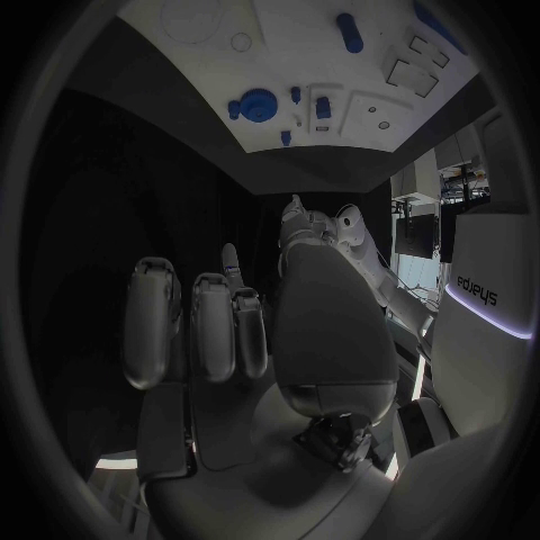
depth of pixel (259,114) From the lens, pixel (259,114) is about 198 millimetres away.
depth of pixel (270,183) From the lens, pixel (270,183) is about 600 millimetres away.
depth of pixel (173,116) From the lens, pixel (173,116) is about 190 millimetres away.
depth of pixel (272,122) From the lens, pixel (272,122) is about 240 millimetres away.
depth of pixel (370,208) From the lens, pixel (370,208) is about 1153 millimetres away.
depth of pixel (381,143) From the lens, pixel (381,143) is about 236 millimetres away.
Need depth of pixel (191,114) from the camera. In this image, the depth of pixel (191,114) is roughly 198 millimetres.
